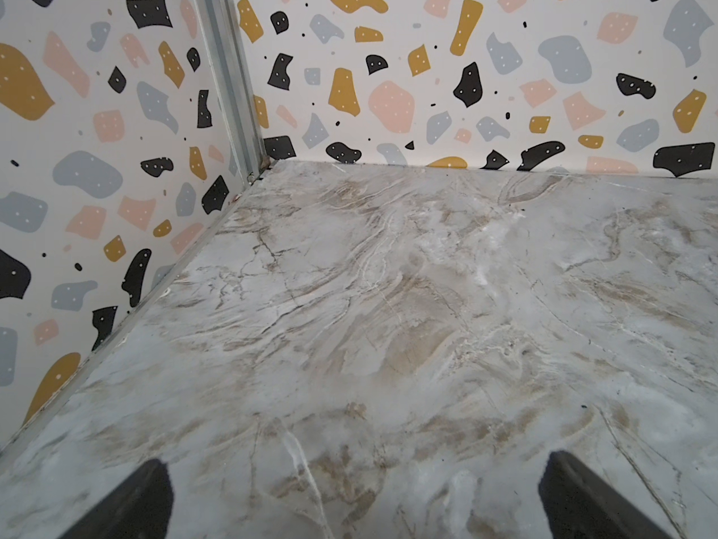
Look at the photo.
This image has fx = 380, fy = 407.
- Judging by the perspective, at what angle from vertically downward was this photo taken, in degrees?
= 51
